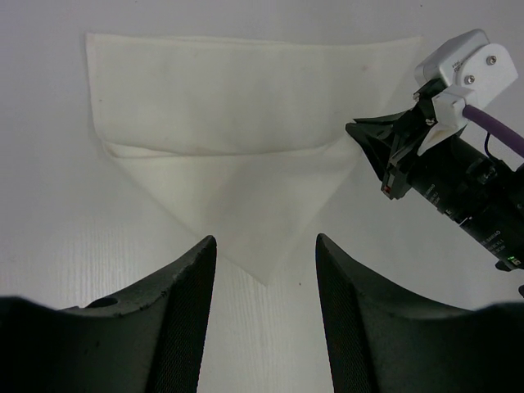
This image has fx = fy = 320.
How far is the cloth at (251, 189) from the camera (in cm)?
41.7
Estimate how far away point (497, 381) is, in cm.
3.6
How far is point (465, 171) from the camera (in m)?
0.247
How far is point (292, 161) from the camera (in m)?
0.424
